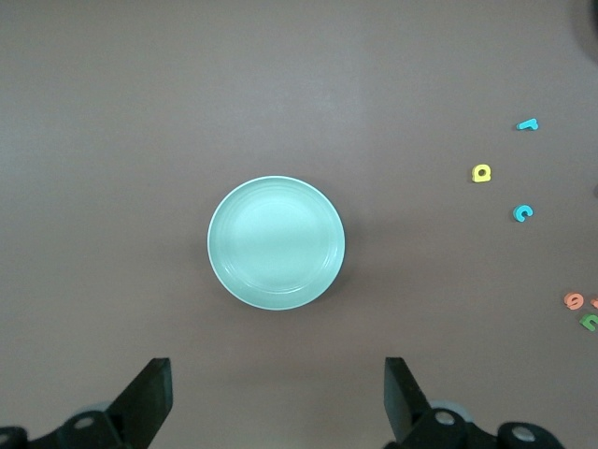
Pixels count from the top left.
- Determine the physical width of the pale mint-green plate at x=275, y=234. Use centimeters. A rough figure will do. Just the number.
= 20
